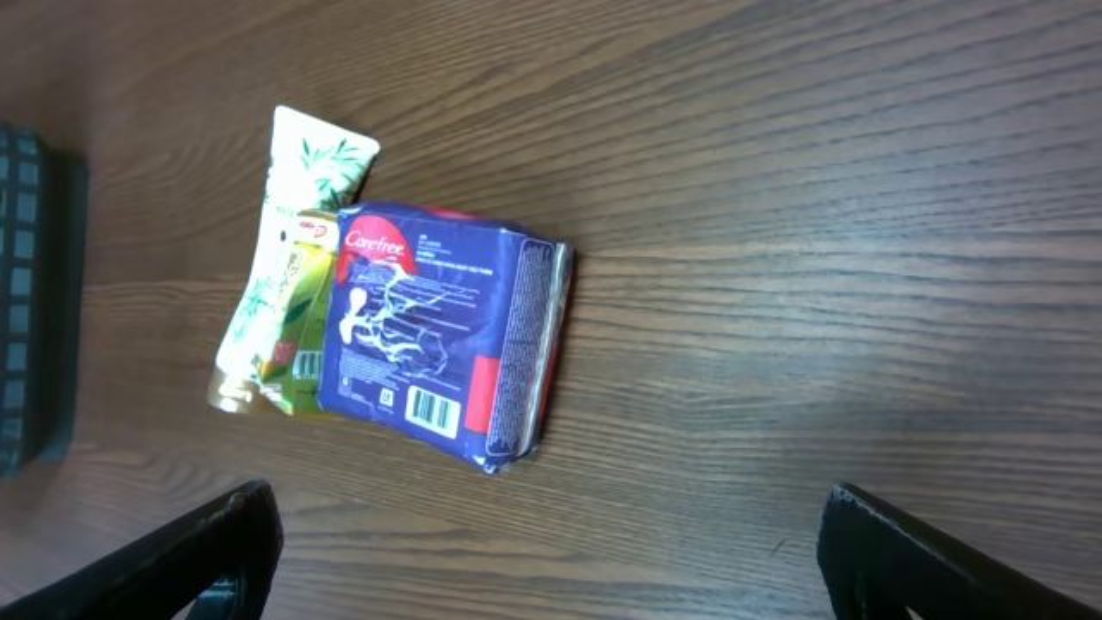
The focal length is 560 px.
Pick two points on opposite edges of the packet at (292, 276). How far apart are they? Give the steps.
True size ≈ 22.2 cm
Opposite edges: (262, 408), (328, 125)
Size in pixels = √((328 - 262)² + (408 - 125)²) = 291 px
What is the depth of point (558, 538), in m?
0.308
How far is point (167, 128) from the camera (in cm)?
52.7
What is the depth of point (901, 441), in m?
0.234
